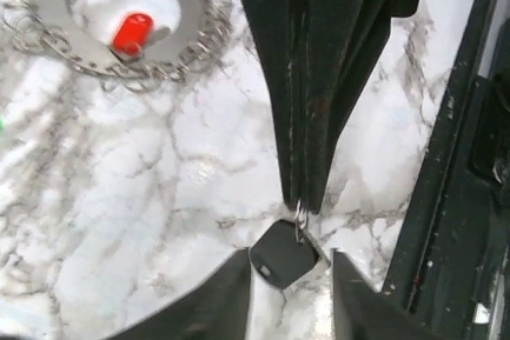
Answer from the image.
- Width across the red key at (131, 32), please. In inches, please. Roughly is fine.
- 1in
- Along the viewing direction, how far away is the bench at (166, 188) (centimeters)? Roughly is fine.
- 33cm
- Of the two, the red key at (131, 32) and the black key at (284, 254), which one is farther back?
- the red key
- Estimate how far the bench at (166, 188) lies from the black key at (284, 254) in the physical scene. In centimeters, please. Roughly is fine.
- 19cm
